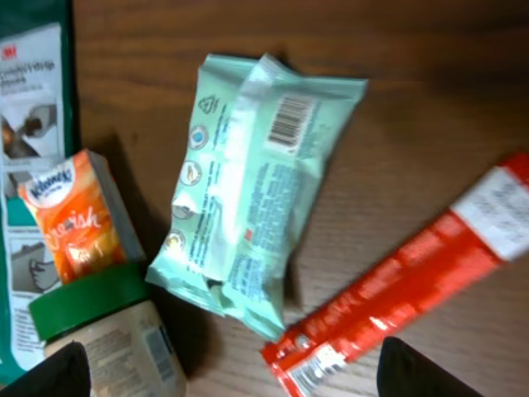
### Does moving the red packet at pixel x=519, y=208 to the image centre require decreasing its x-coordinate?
yes

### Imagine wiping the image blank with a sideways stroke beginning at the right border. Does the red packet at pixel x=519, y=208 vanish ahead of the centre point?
yes

